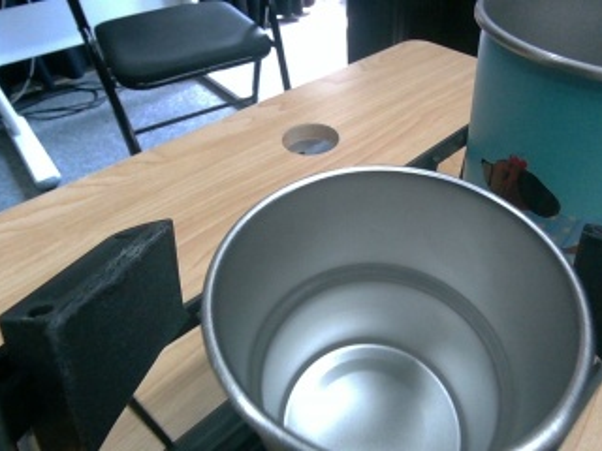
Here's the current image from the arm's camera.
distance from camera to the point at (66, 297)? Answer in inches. 2.5 inches
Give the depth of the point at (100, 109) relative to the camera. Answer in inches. 66.2 inches
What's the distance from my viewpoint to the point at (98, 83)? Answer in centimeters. 179.3 centimeters
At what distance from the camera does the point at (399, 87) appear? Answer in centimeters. 41.7 centimeters
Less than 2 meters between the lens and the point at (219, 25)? yes
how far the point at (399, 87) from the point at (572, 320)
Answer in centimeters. 38.9 centimeters
